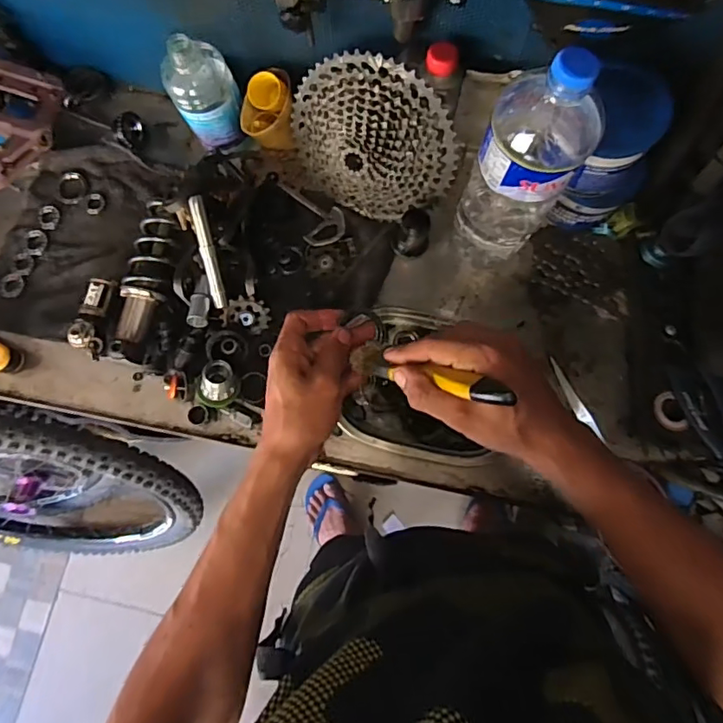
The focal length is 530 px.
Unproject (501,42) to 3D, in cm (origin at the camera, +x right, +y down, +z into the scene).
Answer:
(14.2, -32.4, 49.3)

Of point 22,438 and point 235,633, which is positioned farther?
point 22,438

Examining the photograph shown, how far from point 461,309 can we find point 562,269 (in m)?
0.130

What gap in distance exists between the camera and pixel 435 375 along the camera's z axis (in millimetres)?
417

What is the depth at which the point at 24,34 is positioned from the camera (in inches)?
23.69

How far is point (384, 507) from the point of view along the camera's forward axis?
1.414 m

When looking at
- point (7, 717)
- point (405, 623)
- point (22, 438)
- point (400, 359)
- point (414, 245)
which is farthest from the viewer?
point (7, 717)

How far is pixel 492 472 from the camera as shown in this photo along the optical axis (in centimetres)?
58.8

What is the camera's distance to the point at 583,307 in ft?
2.047

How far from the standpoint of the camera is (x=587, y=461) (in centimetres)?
39.4

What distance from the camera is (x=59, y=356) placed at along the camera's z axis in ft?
2.087

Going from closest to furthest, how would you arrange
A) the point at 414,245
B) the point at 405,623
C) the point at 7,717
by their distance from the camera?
1. the point at 405,623
2. the point at 414,245
3. the point at 7,717

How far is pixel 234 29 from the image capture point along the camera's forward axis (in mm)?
532

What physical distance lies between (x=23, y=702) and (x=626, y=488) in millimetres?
1569

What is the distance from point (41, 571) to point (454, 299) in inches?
53.20

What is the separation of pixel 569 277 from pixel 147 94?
607 millimetres

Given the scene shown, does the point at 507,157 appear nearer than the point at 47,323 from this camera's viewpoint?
Yes

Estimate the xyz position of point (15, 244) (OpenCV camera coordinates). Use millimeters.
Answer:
(-431, -150, 649)

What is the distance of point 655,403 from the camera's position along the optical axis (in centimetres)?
55.3

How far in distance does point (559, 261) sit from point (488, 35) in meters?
0.270

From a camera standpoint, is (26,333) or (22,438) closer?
(26,333)

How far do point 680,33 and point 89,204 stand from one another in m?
0.685

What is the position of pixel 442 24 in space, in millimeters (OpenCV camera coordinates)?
(80, -334, 478)
